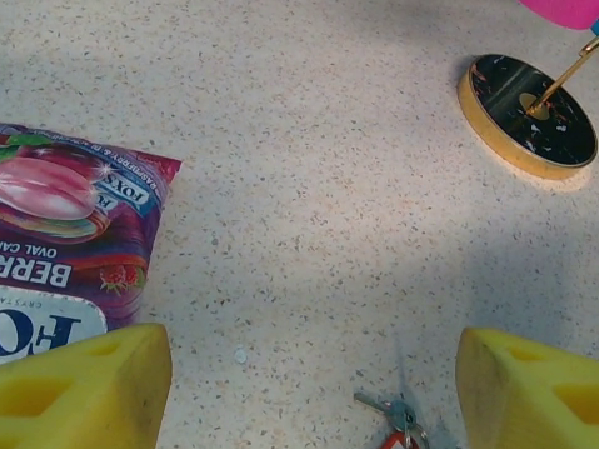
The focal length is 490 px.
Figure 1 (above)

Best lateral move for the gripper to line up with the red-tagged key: right.
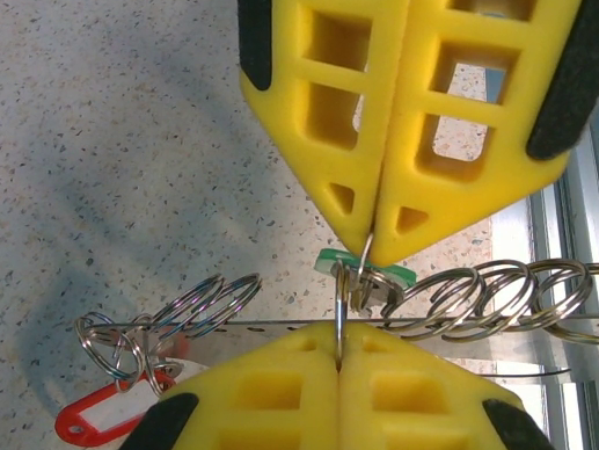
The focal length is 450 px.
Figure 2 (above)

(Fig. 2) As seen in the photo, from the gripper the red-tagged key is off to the left.
